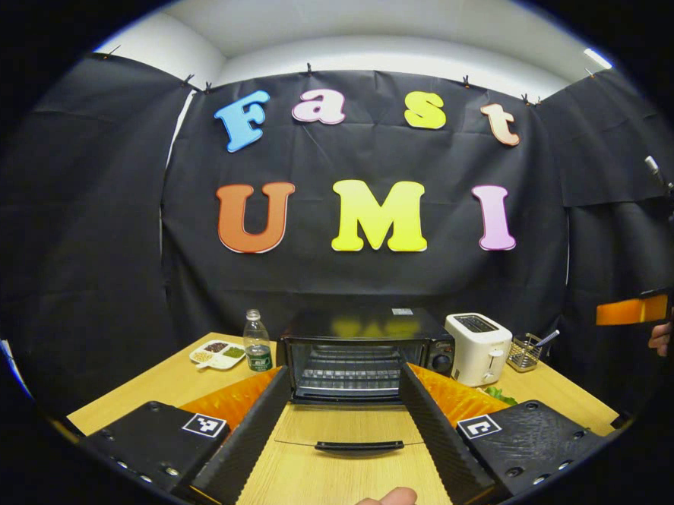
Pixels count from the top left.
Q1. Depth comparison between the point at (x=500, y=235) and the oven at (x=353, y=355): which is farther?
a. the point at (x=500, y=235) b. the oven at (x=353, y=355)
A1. a

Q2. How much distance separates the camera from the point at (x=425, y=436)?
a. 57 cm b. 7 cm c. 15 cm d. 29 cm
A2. b

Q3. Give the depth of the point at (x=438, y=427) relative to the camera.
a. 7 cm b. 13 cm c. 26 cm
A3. a

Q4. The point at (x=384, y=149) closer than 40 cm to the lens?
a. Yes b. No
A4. b

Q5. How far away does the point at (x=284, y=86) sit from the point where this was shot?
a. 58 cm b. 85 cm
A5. b

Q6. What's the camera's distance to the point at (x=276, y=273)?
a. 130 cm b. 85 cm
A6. b

